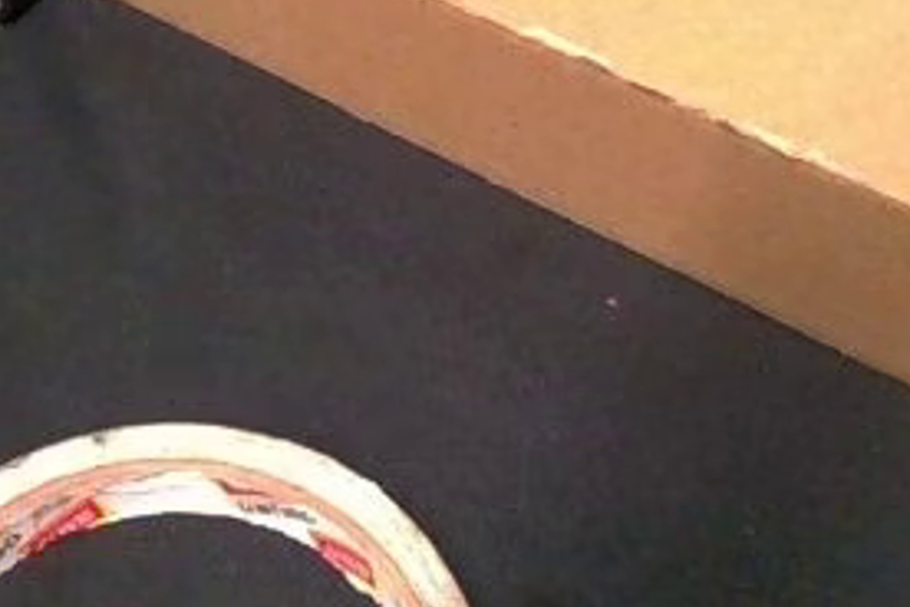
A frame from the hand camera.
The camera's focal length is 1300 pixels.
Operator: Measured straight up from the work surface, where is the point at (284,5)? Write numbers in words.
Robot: Two centimetres
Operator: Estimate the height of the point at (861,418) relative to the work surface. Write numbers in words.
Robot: Zero centimetres
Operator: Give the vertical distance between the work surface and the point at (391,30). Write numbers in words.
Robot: Three centimetres
